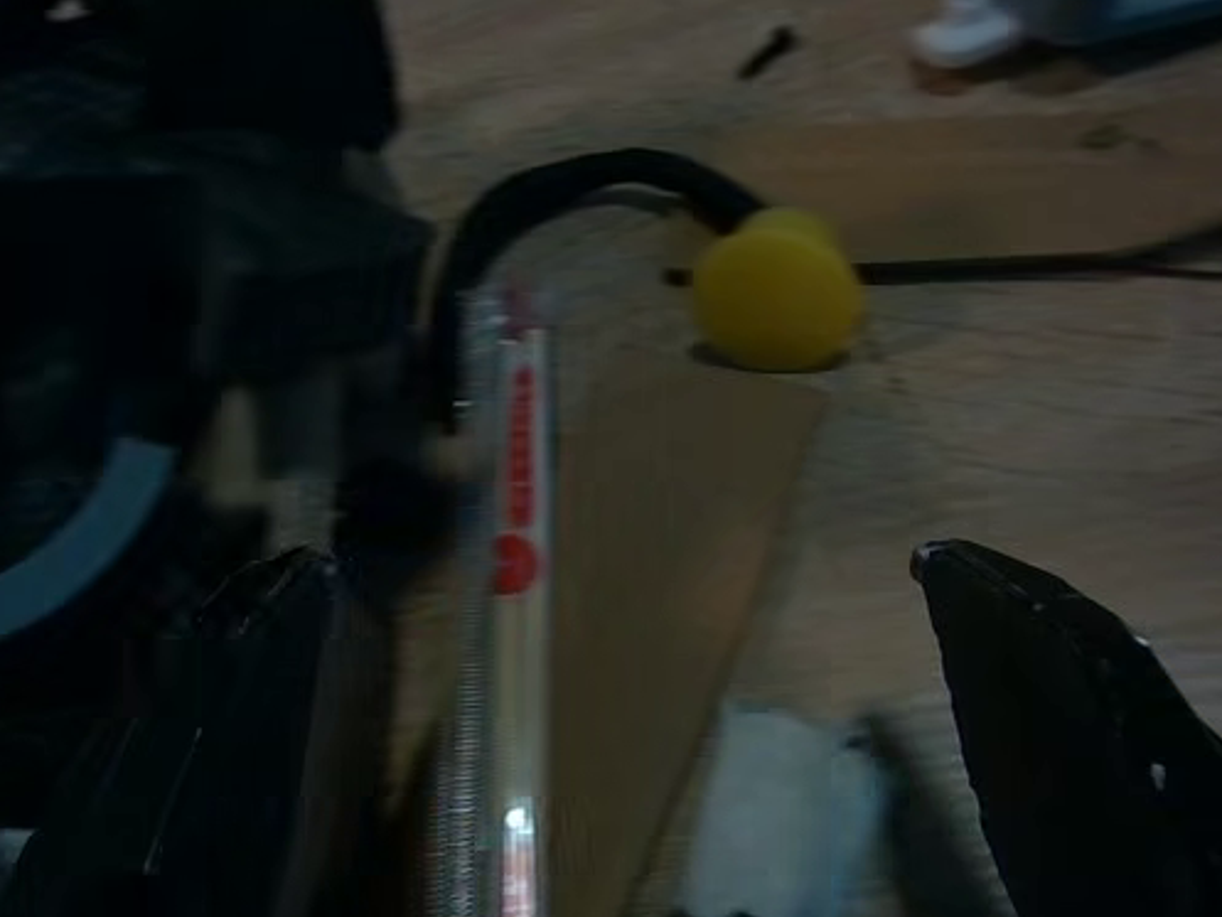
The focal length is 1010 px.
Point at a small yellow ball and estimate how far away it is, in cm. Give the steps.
Pixel: (775, 288)
Edge pixels: (706, 339), (844, 258)
Size in the image = sqrt((844 - 706)^2 + (339 - 258)^2) = 160 px
True size ≈ 2.8 cm
Distance from the camera = focal length * true size / size in the image = 1010 * 2.8 / 160 = 17.7 cm
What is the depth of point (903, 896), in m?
0.140
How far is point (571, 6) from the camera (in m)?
0.269
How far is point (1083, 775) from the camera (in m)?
0.076
